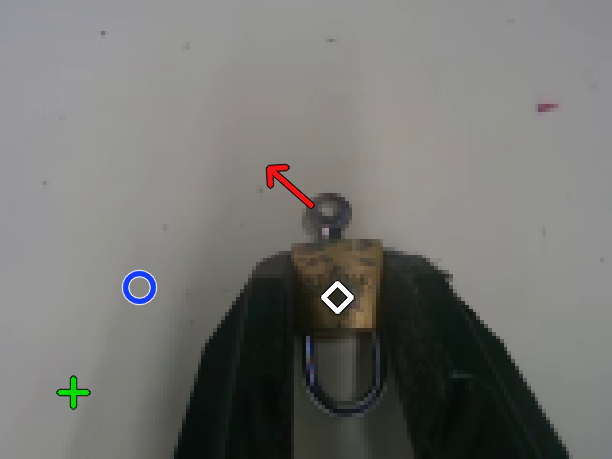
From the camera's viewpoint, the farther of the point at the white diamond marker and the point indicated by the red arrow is the point indicated by the red arrow.
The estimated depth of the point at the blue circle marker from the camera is 0.103m.
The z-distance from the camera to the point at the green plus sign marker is 0.093m.
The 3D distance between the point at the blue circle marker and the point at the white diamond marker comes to 0.055m.
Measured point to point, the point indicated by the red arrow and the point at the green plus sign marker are 0.080m apart.
